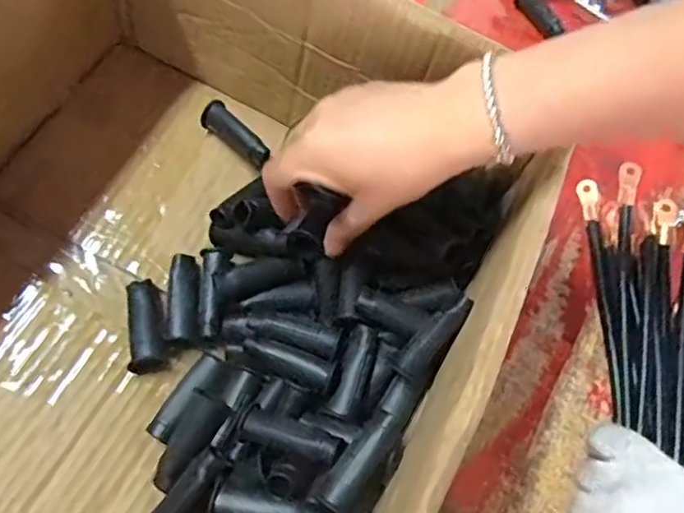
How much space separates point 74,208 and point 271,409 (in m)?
0.20

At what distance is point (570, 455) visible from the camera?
1.439ft

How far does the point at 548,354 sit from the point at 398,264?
0.14 meters

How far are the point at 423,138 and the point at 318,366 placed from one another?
154mm

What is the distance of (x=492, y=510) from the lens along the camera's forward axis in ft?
1.38

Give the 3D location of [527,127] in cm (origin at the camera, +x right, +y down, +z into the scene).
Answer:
(8.9, -6.2, 30.4)

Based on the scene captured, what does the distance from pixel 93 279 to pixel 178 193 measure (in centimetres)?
8.6

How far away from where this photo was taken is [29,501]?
0.37 metres

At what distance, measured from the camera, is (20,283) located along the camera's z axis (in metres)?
0.42

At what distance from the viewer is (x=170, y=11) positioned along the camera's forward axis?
18.12 inches

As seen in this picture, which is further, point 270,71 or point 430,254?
point 270,71

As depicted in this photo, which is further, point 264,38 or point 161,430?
point 264,38

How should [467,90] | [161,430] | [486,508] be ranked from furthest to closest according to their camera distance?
[486,508] → [161,430] → [467,90]

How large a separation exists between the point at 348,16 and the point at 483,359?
0.739 feet

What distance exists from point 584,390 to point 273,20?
1.116ft

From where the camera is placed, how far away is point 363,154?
0.33 metres

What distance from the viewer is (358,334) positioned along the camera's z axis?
0.40 metres

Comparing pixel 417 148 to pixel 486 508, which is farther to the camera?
pixel 486 508

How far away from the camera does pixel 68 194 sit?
442mm

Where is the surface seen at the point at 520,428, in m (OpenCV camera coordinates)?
(0.126, 0.121, 0.447)

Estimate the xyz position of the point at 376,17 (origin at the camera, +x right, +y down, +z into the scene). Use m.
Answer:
(0.021, -0.142, 0.376)

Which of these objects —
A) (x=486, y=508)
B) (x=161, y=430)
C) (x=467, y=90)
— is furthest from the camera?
(x=486, y=508)

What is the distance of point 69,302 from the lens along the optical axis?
41.7cm
